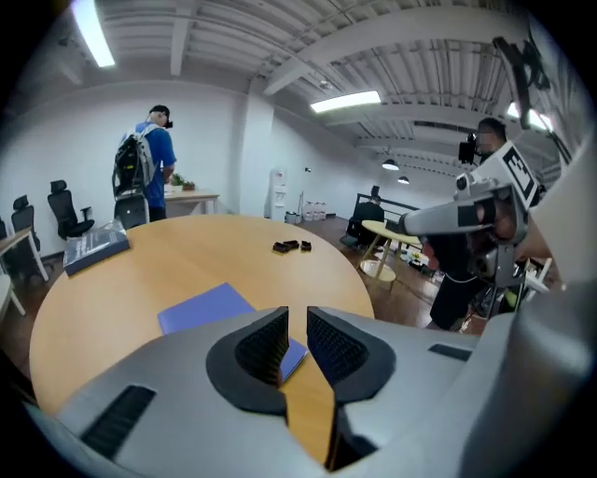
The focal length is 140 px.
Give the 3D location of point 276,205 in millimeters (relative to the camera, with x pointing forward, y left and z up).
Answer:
(3007, 506, 724)

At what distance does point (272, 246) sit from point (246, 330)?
426 millimetres

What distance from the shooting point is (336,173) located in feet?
14.101

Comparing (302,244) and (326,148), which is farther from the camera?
(326,148)

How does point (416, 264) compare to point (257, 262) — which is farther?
point (416, 264)

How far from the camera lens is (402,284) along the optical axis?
1574 millimetres

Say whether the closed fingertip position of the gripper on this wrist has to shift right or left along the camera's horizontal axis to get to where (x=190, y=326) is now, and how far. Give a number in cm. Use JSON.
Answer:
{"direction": "left", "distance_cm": 18.2}

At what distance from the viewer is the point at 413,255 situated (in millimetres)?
2246

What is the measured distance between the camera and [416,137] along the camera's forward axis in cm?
280.0

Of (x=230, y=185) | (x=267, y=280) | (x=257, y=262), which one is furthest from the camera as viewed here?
(x=230, y=185)

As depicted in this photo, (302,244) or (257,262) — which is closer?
(257,262)

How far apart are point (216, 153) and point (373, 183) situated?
6.676 m

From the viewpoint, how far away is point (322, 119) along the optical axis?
3.117 meters

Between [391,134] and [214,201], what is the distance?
4.976 meters

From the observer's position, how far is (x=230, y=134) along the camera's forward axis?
207.4cm

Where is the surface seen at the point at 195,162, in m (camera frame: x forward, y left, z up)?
(1.901, 1.774, 1.296)

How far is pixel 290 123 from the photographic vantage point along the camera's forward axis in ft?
8.873

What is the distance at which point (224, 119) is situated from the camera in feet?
6.144

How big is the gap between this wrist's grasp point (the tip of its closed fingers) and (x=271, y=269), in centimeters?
26.1

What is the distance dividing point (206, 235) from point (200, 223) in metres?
0.187

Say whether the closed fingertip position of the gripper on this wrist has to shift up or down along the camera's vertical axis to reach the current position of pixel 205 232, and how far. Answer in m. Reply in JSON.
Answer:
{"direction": "up", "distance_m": 0.078}

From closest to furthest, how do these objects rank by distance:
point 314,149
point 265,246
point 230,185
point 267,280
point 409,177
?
point 267,280 < point 265,246 < point 230,185 < point 314,149 < point 409,177

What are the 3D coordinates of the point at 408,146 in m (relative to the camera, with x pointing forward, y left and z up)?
(3.146, -3.251, 2.792)

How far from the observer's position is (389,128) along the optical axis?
288.0 centimetres

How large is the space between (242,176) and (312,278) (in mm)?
2600

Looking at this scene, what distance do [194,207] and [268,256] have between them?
8.482ft

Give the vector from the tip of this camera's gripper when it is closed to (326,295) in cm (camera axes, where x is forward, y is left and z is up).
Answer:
(18.3, -5.1, -7.1)
